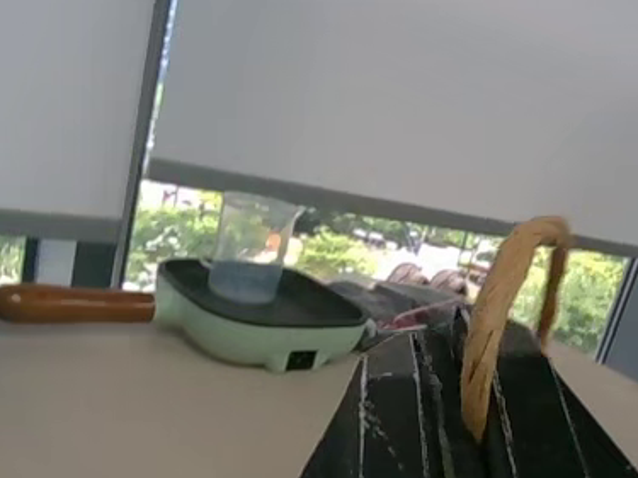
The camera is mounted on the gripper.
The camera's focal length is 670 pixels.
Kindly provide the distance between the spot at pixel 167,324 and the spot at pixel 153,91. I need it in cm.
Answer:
32.1 cm
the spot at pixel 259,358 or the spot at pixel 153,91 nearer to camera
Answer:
the spot at pixel 259,358
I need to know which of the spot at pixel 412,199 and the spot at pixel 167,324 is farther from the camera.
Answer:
the spot at pixel 412,199
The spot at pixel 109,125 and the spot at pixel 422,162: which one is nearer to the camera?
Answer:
the spot at pixel 109,125
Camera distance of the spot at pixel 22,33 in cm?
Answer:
70.9 cm
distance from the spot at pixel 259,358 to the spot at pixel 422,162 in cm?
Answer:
54.9 cm
